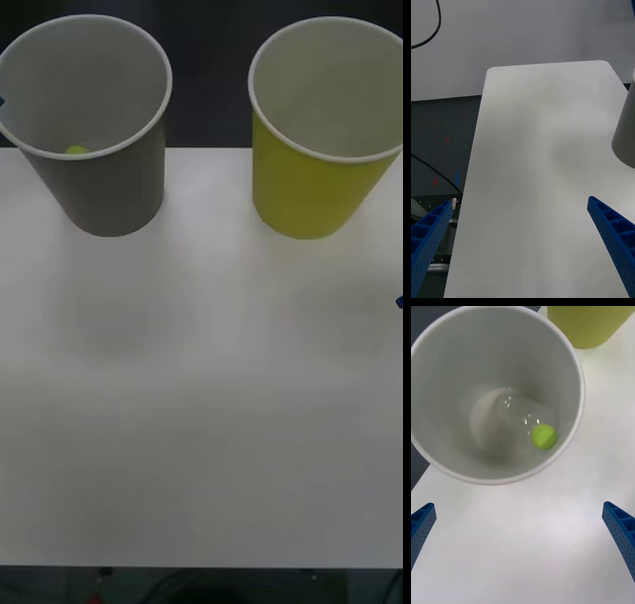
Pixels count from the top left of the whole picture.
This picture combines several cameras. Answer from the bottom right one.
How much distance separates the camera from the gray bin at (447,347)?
~0.269 metres.

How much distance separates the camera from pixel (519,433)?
~0.428 metres.

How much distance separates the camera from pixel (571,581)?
~0.463 metres.

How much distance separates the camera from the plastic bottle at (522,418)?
~0.425 metres.

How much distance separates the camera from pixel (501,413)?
~0.434 metres.

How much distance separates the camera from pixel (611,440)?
~0.474 metres.

